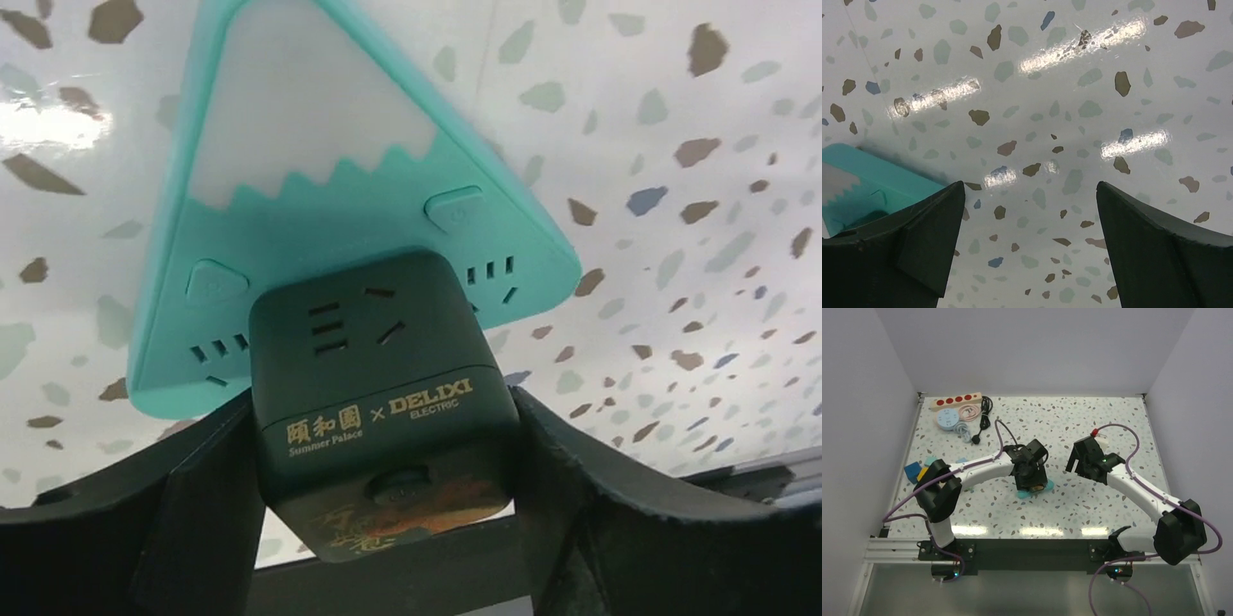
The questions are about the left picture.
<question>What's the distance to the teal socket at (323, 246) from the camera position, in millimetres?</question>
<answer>129 mm</answer>
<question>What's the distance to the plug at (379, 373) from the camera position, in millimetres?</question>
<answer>115 mm</answer>
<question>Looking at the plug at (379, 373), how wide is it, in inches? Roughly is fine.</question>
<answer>2 in</answer>
